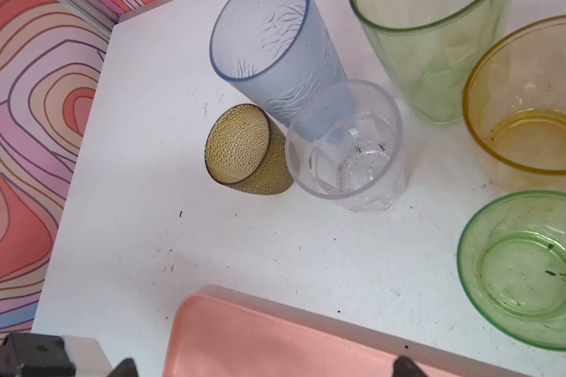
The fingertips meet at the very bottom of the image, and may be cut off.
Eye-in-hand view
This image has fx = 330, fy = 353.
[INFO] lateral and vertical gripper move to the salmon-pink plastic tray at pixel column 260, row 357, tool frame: right: 0.4 centimetres and down: 18.7 centimetres
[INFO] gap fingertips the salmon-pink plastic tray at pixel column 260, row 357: 23.9 centimetres
